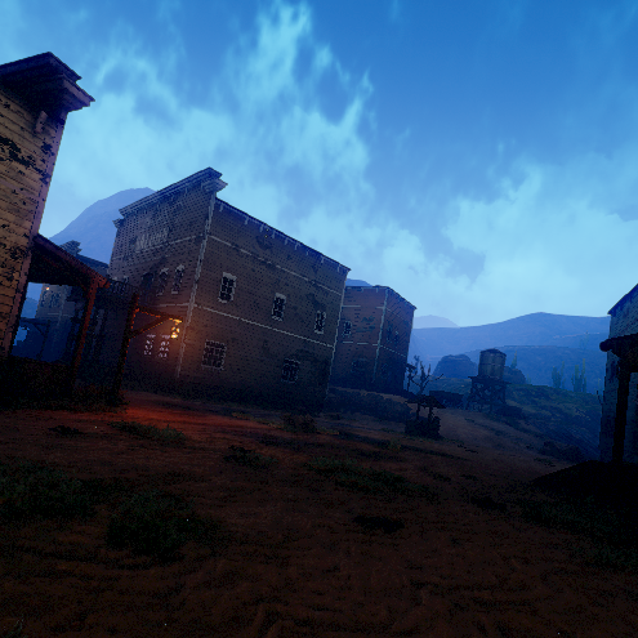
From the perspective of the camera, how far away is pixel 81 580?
8.45 feet

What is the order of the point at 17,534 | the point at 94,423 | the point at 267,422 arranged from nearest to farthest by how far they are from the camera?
the point at 17,534
the point at 94,423
the point at 267,422

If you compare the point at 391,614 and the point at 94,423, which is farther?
the point at 94,423

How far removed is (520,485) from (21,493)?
33.0ft

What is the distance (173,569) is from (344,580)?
134cm

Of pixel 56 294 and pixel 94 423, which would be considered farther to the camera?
pixel 56 294

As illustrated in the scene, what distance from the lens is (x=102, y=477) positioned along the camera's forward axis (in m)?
4.92

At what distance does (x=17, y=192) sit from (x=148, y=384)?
14.7 metres

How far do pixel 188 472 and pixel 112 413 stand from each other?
6200 millimetres

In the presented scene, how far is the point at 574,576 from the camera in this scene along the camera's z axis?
376 cm

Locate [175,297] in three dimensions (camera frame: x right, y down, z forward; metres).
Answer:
(-8.21, -1.19, 23.84)

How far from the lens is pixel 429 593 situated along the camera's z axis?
3.12m

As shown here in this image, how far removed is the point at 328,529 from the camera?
434 centimetres

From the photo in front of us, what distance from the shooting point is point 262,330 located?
25.9 m

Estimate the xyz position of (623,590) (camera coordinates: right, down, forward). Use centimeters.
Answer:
(278, 249, 359)

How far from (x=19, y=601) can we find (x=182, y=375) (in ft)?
67.6

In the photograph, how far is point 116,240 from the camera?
32.9m

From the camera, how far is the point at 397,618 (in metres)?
2.72

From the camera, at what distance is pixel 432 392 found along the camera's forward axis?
1711 inches

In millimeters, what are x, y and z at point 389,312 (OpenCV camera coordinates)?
(7591, -561, 44271)

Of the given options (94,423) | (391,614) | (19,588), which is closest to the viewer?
(19,588)

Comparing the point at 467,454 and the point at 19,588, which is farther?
the point at 467,454

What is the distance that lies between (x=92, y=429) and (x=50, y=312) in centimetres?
4483
